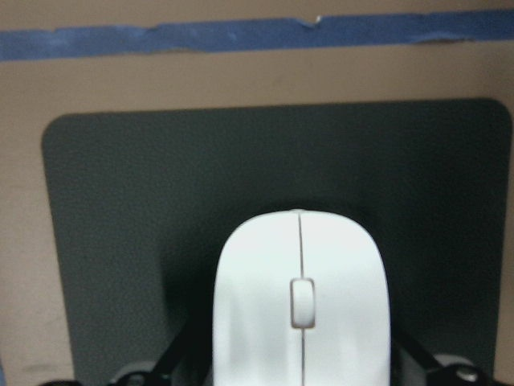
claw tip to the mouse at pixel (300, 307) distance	1.8 inches
